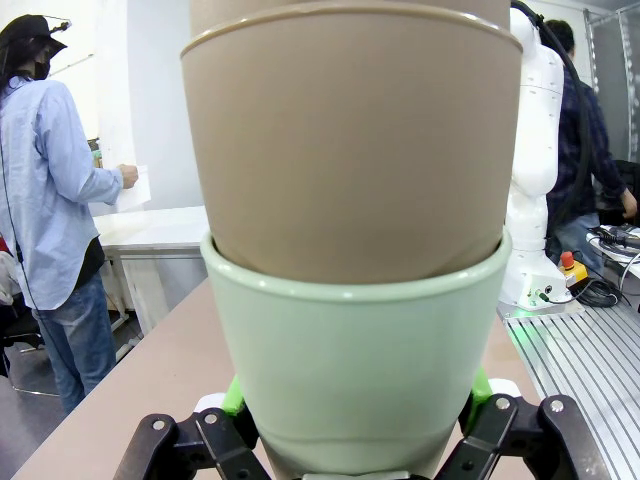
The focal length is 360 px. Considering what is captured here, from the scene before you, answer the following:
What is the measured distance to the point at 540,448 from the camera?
7.7 centimetres

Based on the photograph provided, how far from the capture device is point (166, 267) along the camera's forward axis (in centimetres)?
206.4

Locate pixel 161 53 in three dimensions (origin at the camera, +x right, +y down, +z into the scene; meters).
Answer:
(-1.001, -1.214, 1.910)

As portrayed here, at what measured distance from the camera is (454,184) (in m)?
0.058

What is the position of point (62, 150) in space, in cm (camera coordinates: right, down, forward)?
(-63.2, -23.5, 71.0)

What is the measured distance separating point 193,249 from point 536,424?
4.201ft

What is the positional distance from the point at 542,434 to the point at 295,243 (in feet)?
0.275

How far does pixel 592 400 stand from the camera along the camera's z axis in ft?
1.565

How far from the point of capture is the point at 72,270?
2.702 ft

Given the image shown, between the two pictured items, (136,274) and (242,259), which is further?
(136,274)

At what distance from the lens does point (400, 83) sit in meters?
0.050

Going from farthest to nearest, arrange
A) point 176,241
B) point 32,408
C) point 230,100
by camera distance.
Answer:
point 32,408
point 176,241
point 230,100

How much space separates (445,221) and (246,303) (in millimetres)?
40

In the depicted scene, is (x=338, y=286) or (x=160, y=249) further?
(x=160, y=249)

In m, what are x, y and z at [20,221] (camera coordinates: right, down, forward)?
(-0.790, -0.065, 0.722)

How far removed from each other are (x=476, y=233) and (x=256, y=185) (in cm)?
4.2

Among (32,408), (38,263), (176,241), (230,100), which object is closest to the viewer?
(230,100)

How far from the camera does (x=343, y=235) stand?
60mm

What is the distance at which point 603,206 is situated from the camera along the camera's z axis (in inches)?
83.76

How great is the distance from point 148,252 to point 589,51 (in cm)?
451.2

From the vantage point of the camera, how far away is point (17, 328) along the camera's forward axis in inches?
66.46

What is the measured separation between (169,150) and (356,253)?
235.7cm
